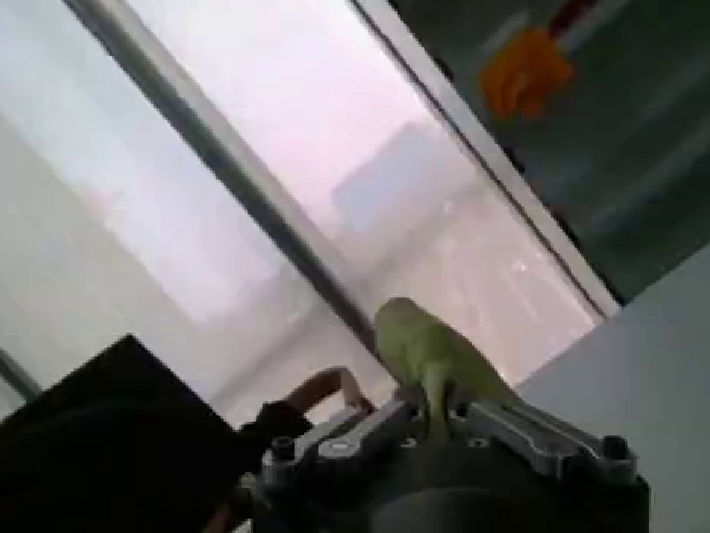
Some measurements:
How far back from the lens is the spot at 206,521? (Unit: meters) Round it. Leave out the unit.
0.8
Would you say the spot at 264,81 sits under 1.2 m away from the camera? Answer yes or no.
no
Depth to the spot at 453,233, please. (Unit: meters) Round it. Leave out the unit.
1.7
